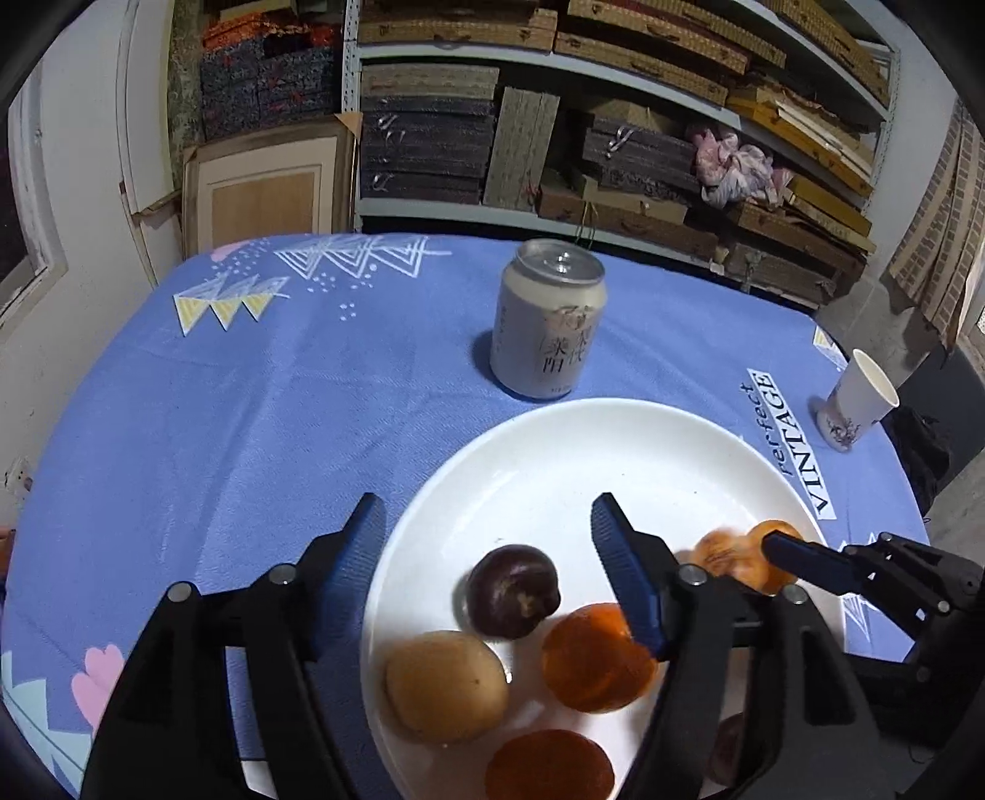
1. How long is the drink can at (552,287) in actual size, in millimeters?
102 mm
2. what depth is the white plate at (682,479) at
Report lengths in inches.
8.1 in
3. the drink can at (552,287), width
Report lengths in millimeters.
60 mm
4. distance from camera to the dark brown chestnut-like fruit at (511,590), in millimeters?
135 mm
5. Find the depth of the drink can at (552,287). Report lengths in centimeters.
19.6 cm
